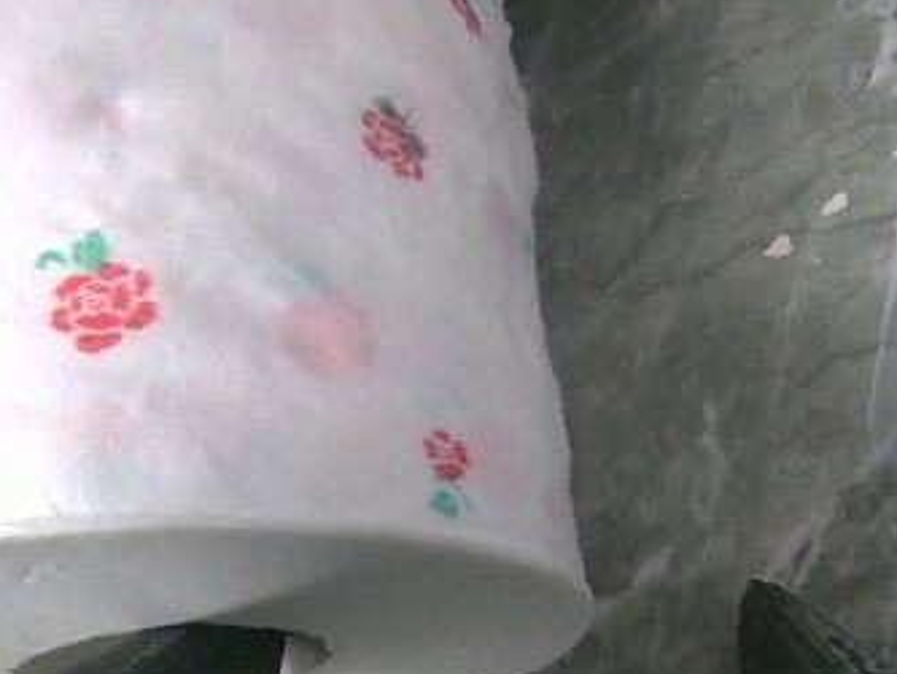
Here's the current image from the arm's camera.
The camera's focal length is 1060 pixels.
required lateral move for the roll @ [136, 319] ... left
